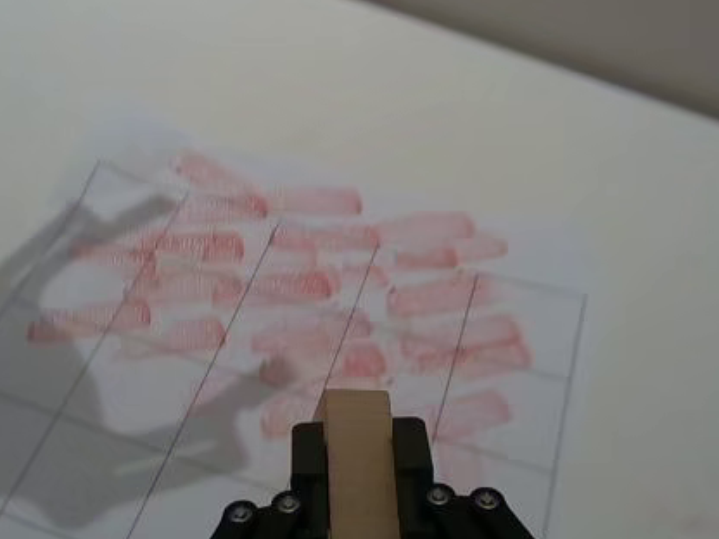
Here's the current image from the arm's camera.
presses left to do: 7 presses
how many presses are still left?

7 presses left

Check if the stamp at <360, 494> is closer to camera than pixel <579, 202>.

yes

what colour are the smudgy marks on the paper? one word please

red

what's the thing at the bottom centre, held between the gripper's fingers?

a wooden block

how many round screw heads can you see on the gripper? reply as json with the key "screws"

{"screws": 4}

